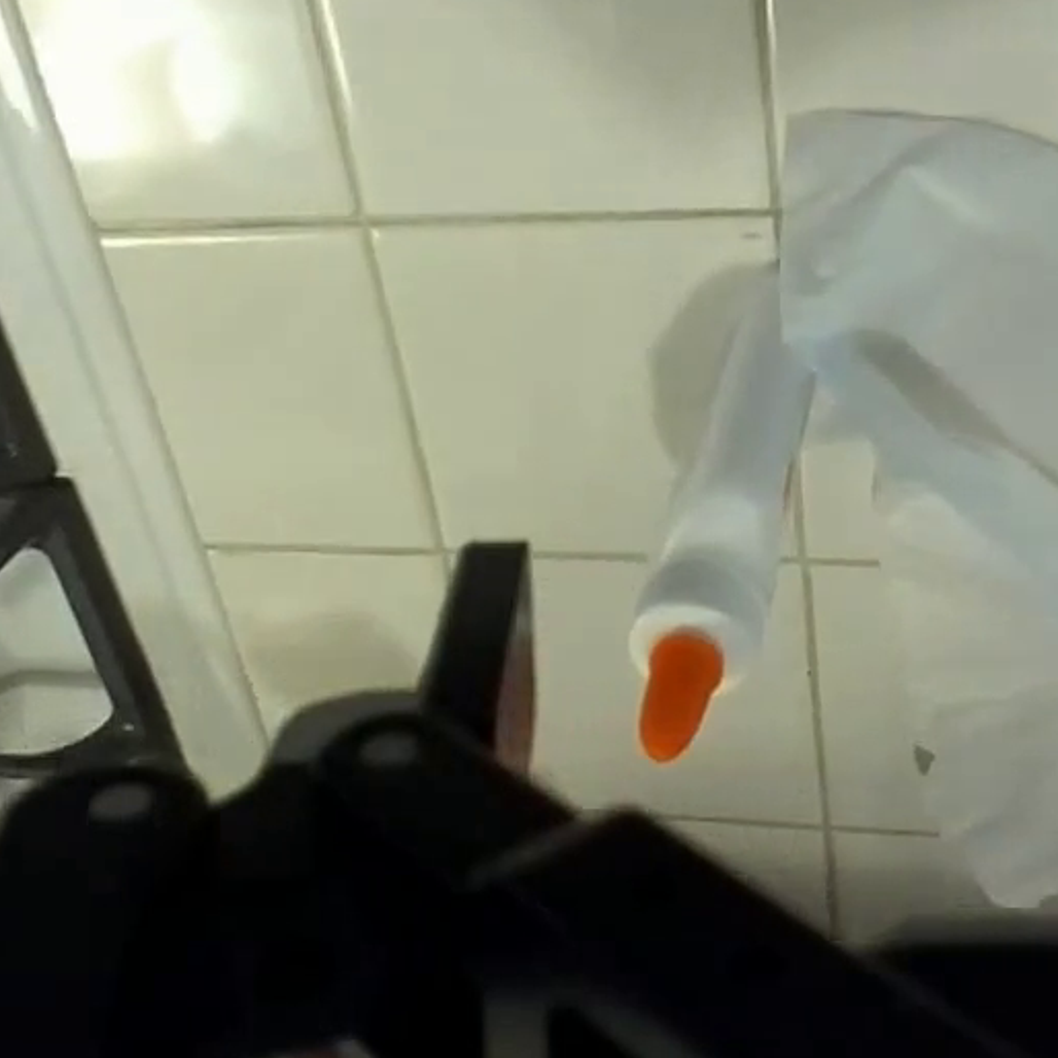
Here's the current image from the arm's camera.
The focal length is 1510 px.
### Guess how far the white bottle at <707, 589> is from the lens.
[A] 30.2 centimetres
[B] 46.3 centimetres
[A]

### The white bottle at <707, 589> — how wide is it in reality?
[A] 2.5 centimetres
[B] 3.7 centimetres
[A]

